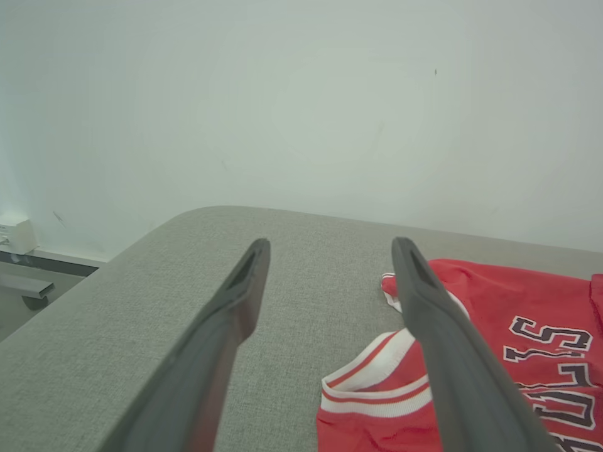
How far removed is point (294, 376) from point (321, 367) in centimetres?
2.2

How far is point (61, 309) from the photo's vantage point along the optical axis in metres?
0.31

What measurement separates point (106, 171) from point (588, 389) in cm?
87.0

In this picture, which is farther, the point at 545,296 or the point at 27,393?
the point at 545,296

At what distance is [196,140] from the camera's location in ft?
2.14

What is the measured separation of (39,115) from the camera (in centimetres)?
70.1

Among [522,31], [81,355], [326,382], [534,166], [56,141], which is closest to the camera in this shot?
[326,382]

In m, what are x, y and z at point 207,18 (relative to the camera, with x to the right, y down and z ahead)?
(-0.170, -0.376, 0.551)

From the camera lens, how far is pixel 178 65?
23.49 inches

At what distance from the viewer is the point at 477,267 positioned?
0.905ft

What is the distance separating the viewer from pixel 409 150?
1.887 feet

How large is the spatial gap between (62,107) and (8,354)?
0.62 metres

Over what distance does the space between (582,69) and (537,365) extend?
540 mm

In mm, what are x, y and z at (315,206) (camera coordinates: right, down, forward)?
(31, -42, 658)

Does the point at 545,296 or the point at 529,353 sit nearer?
the point at 529,353

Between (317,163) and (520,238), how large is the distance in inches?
17.85

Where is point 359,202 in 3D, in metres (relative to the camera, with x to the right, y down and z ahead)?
(0.122, -0.049, 0.637)

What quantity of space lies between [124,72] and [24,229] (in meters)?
0.53

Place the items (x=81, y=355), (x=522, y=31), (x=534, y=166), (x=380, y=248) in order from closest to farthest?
1. (x=81, y=355)
2. (x=380, y=248)
3. (x=522, y=31)
4. (x=534, y=166)

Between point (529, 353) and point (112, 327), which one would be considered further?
point (112, 327)

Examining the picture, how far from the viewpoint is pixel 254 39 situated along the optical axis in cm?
55.0

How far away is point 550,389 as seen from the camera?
0.20 metres

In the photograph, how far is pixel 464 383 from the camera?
0.200 ft
